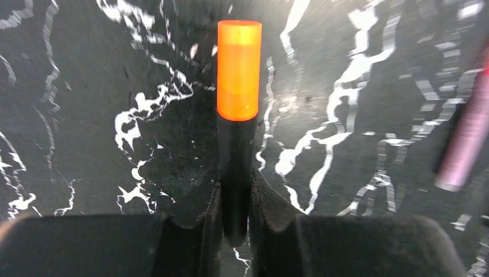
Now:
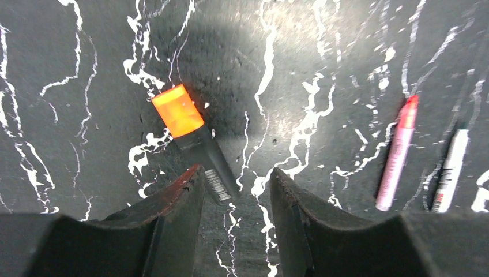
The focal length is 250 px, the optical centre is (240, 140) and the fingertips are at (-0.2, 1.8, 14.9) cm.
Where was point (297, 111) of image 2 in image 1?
[340, 56]
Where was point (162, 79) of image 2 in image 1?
[150, 12]
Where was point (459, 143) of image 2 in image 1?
out of view
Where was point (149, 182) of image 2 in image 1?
[144, 159]
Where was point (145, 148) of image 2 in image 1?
[134, 114]
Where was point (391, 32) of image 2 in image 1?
out of view
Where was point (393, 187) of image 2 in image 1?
[466, 159]
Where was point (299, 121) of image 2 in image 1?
[342, 70]
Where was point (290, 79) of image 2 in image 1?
[331, 9]
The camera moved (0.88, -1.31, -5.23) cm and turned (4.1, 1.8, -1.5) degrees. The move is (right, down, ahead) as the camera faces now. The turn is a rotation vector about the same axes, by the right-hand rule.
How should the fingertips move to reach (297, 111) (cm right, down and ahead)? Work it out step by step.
Same point in image 1: (340, 56)
Lens distortion: small
With the camera's turn undone = (340, 56) rotated by (-4.1, -1.8, 1.5) degrees = (331, 79)
Disparity in x = 331 − 297 = 34 px
Pixels from centre = 331 − 240 = 91 px
Depth = (focal length × move right − pixels from centre × move ahead) / disparity = (250 × 0.88 − 91 × (-5.23)) / 34 = (220 − (-475.93)) / 34 = 695.93 / 34 = 20.5 cm
Right of the camera = (x − centre x) × depth / focal length = (297 − 240) × 20.5 / 250 = 4.7 cm
Down from the camera = (y − centre y) × depth / focal length = (111 − 140) × 20.5 / 250 = -2.4 cm
Offset = (right, down, depth) − fingertips = (4.7, -2.4, 20.5) − (-0.2, 1.8, 14.9) = (4.9, -4.2, 5.6) cm
Would closing now pinch that exact spot? no
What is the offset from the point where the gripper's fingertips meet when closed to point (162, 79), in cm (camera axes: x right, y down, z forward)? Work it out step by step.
Same point in image 1: (150, 12)
Lens distortion: small
With the camera's turn undone = (150, 12) rotated by (-4.1, -1.8, 1.5) degrees = (147, 30)
Disparity in y = 30 − 79 = -49 px
Pixels from centre = 30 − 140 = -110 px
Depth = (focal length × move down − pixels from centre × move ahead) / disparity = (250 × (-1.31) − (-110) × (-5.23)) / (-49) = (-327.5 − 575.3) / (-49) = -902.8 / (-49) = 18.4 cm
Right of the camera = (x − centre x) × depth / focal length = (162 − 240) × 18.4 / 250 = -5.7 cm
Down from the camera = (y − centre y) × depth / focal length = (79 − 140) × 18.4 / 250 = -4.5 cm
Offset = (right, down, depth) − fingertips = (-5.7, -4.5, 18.4) − (-0.2, 1.8, 14.9) = (-5.5, -6.3, 3.5) cm
Would closing now pinch that exact spot? no
